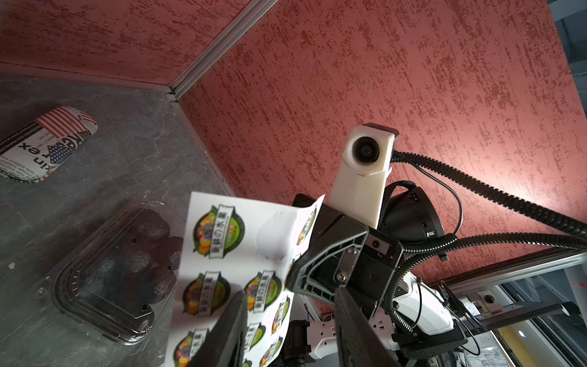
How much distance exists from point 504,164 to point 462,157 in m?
0.105

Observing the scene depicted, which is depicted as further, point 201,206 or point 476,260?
point 476,260

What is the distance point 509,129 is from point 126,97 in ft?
3.303

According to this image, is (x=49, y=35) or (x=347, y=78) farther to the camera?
(x=347, y=78)

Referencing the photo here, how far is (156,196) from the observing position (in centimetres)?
48.1

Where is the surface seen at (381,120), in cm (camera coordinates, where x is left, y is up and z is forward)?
(-26.9, 17.3, 61.6)

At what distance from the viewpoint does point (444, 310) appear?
36.1cm

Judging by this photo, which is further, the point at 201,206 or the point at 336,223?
the point at 336,223

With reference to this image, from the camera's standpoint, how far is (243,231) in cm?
8.6

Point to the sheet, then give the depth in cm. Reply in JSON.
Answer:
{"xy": [228, 254], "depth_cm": 8.5}

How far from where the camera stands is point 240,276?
90mm

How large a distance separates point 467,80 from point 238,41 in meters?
0.659

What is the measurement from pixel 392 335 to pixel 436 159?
1.523ft

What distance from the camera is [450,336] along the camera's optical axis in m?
0.359

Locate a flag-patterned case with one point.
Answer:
[44, 143]

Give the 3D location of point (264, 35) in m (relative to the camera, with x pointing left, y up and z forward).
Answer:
(0.082, 0.418, 0.626)

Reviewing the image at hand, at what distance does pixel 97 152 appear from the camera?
0.416m

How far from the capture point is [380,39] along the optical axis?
561 millimetres

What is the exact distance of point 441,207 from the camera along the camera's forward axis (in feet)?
2.121
